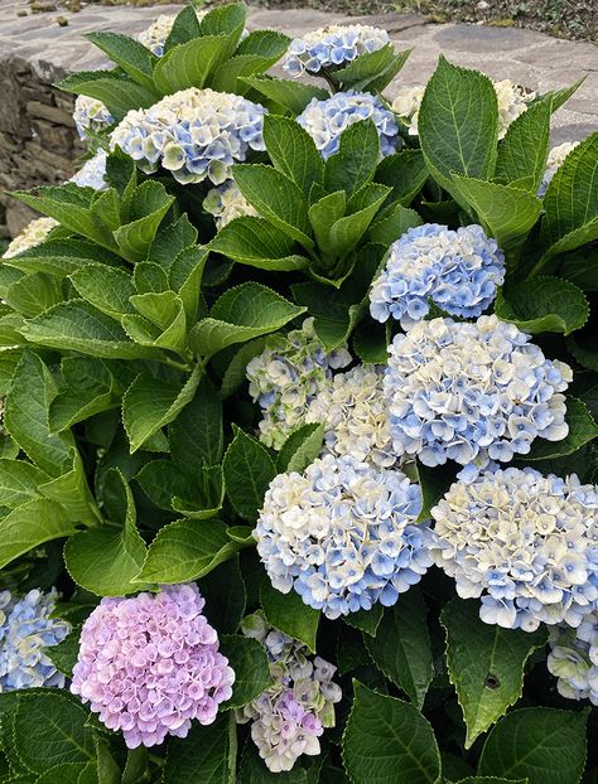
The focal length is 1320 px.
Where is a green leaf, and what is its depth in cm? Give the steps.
Position in the image: (485, 664)
Edges: (476, 601), (491, 725)
Apparent size = √((491 - 476)² + (725 - 601)²) = 125 px
Physical size ≈ 11.2 cm
Distance from the camera = focal length × physical size / apparent size = 1320 × 11.2 / 125 = 118.3 cm
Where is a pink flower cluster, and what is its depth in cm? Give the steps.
Position in the image: (152, 664)
Edges: (136, 596), (163, 740)
Apparent size = √((163 - 136)² + (740 - 596)²) = 147 px
Physical size ≈ 13.8 cm
Distance from the camera = focal length × physical size / apparent size = 1320 × 13.8 / 147 = 123.9 cm
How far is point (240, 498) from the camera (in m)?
1.323
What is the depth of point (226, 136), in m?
1.522
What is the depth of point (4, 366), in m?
1.528
